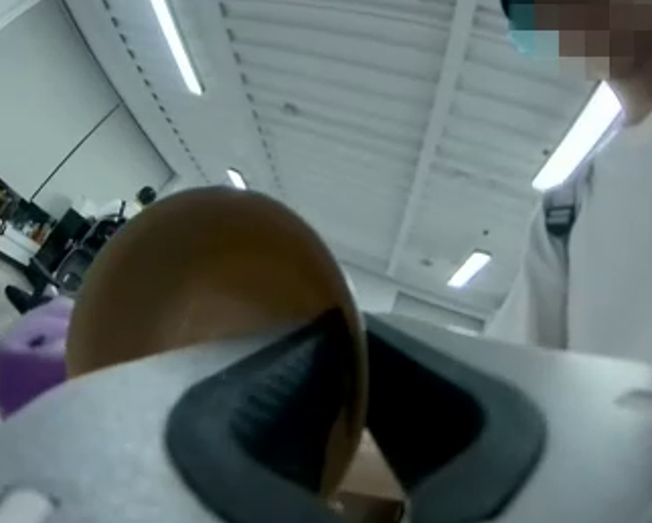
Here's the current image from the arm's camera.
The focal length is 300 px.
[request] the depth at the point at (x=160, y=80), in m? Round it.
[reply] 3.29 metres
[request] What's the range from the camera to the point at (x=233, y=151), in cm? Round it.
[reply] 415 centimetres
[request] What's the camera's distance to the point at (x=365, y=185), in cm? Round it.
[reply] 356 centimetres
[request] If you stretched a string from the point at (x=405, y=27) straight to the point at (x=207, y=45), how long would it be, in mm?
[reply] 1900 millimetres
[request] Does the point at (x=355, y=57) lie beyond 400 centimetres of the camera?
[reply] no
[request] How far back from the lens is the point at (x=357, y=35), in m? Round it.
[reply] 1.75 metres
